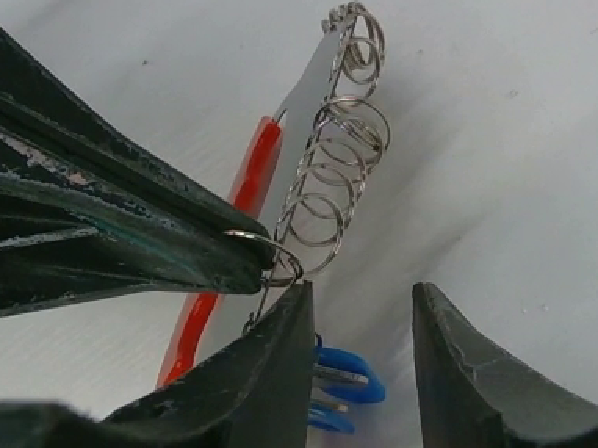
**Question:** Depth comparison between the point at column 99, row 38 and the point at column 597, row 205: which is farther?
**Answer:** The point at column 99, row 38 sits farther back.

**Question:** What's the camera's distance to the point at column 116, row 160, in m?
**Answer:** Maybe 0.128m.

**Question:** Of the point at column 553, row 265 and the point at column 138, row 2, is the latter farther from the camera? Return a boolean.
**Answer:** true

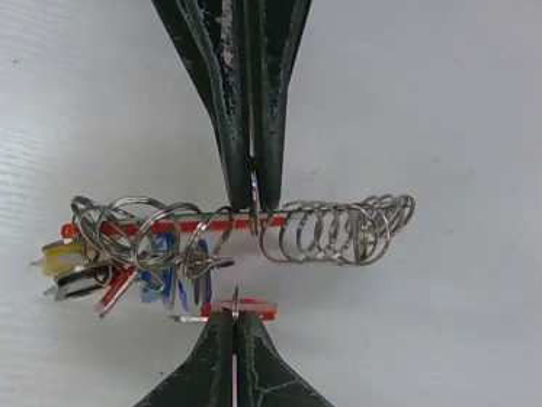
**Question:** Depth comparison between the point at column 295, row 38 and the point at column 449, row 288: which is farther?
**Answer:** The point at column 449, row 288 sits farther back.

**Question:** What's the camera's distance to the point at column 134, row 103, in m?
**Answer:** Maybe 0.283m.

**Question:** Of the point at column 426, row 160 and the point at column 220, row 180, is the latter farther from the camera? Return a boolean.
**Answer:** false

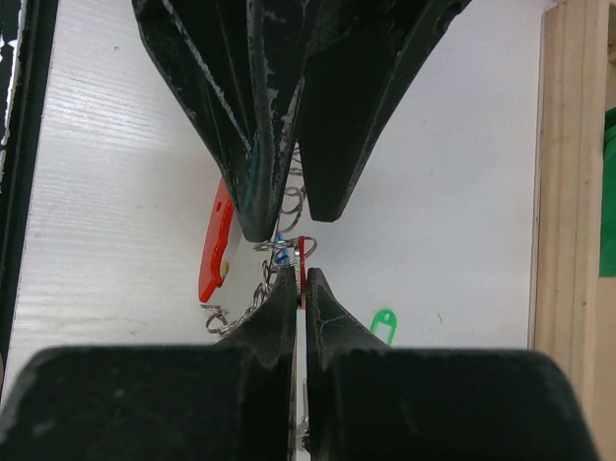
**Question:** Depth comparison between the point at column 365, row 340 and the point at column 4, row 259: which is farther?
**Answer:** The point at column 4, row 259 sits farther back.

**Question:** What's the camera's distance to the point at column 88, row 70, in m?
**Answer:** Maybe 0.230m.

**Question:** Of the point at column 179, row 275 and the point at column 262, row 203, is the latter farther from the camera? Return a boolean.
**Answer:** false

